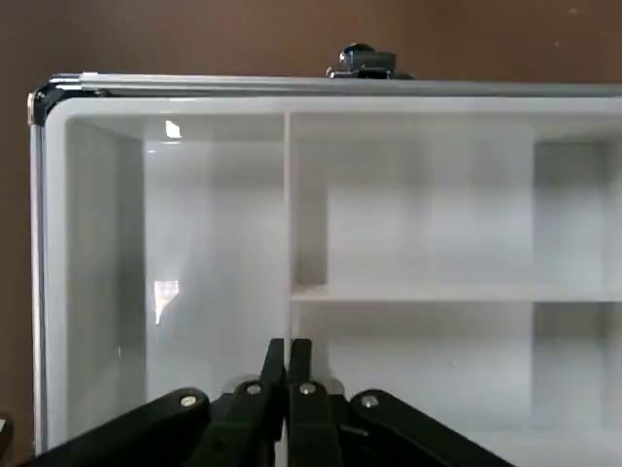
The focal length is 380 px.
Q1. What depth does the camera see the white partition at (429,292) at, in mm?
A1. around 160 millimetres

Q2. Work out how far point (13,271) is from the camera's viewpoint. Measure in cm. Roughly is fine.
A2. around 25 centimetres

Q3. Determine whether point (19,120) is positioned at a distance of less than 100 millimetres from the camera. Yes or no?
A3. no

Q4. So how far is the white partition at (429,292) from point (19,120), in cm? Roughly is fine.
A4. around 28 centimetres

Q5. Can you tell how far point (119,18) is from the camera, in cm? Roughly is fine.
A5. around 25 centimetres

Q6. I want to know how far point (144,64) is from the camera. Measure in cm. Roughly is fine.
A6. around 25 centimetres

